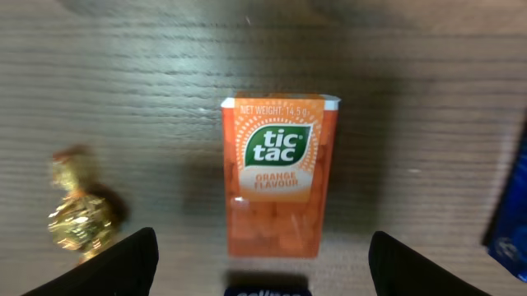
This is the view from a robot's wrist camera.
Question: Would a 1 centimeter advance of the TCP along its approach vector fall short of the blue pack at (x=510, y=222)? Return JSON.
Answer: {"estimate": true}

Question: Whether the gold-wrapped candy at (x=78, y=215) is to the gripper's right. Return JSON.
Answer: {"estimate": false}

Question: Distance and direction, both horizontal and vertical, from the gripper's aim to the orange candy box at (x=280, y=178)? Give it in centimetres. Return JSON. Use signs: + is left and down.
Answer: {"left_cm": -0.7, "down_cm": -2.4}

